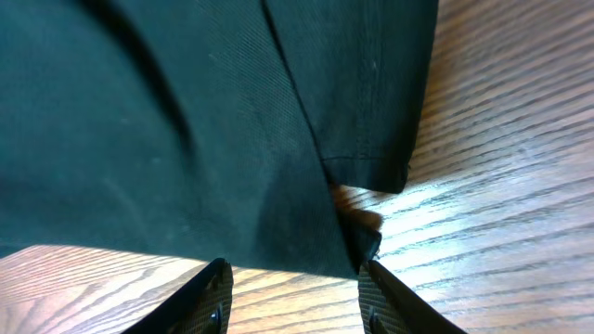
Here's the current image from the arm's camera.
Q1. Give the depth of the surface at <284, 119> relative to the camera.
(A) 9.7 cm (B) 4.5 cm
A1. (A) 9.7 cm

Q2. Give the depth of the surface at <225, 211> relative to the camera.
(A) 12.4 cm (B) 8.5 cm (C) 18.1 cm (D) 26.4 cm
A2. (A) 12.4 cm

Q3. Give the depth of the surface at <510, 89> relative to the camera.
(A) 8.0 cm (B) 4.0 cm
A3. (A) 8.0 cm

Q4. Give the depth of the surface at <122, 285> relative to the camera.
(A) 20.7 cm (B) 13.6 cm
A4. (A) 20.7 cm

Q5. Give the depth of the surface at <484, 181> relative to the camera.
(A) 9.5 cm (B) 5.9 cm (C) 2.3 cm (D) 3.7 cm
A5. (A) 9.5 cm

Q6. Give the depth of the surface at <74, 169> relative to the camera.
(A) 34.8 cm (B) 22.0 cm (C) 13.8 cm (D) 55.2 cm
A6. (C) 13.8 cm

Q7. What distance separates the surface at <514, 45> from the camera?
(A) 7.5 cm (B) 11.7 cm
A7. (A) 7.5 cm

